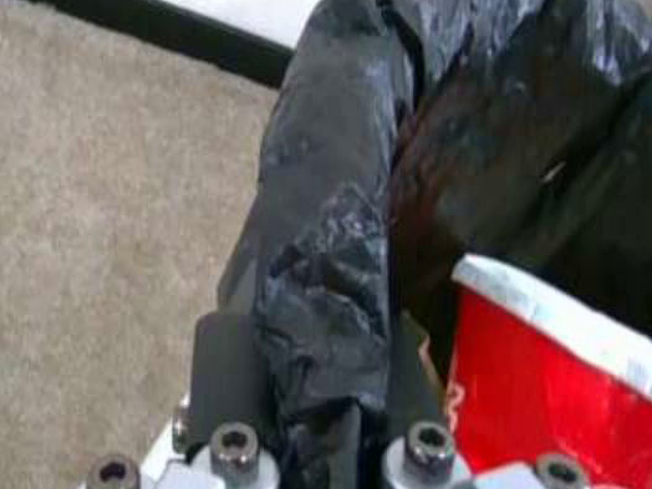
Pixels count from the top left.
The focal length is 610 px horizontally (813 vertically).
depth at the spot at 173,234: 65.9cm
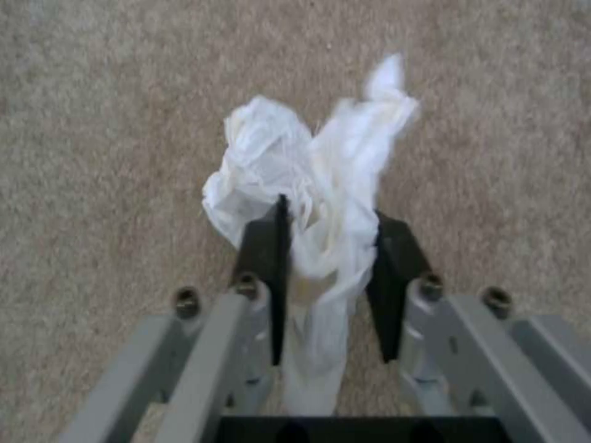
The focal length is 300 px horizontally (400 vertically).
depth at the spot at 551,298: 13.4cm
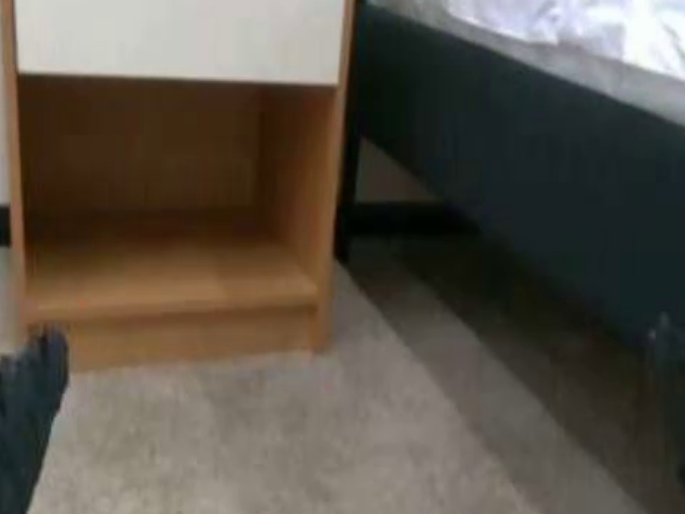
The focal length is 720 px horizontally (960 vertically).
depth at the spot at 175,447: 76.9cm
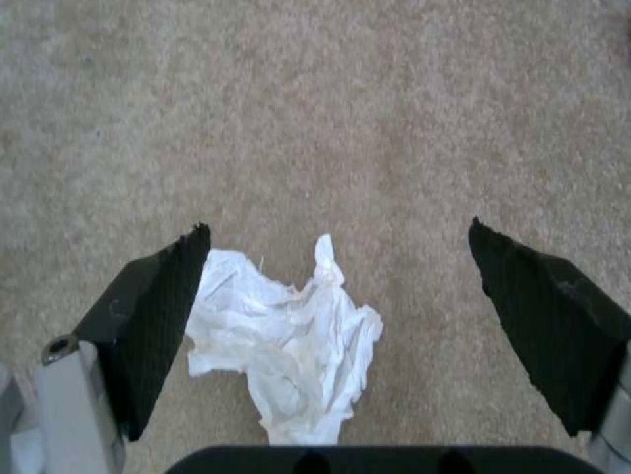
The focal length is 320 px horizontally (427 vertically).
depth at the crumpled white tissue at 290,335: 17.2cm
